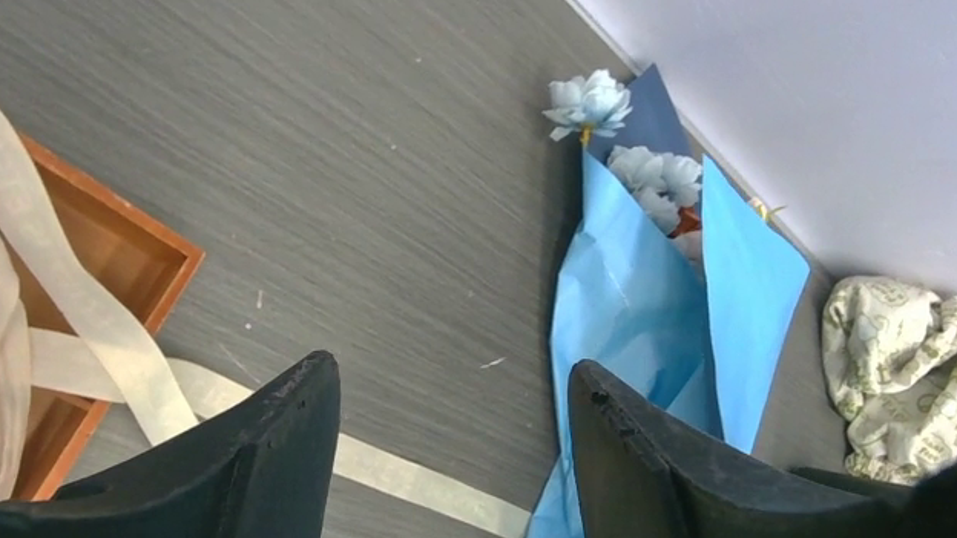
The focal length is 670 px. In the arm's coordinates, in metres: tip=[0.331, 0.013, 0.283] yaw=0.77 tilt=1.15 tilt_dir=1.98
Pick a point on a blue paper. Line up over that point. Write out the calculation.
Blue paper: pixel (635, 319)
Going straight down, the gripper lands at: (173, 379)
Gap right in the image ~ 0.332 m
Gap up in the image ~ 0.048 m
Image right, in the arm's axes = (cos(yaw), sin(yaw)) = (cos(0.77), sin(0.77)) = (0.718, 0.696)
Image up, in the arm's axes = (-sin(yaw), cos(yaw)) = (-0.696, 0.718)
Move = gap right * image right + gap up * image up = 0.332 * (0.718, 0.696) + 0.048 * (-0.696, 0.718) = (0.205, 0.266) m
New position = tip + move = (0.331, 0.013) + (0.205, 0.266) = (0.536, 0.279) m
Distance to move = sqrt(0.205**2 + 0.266**2) = 0.336 m
Lined up to begin with (within 0.02 m)? 0.336 >= 0.02, so no
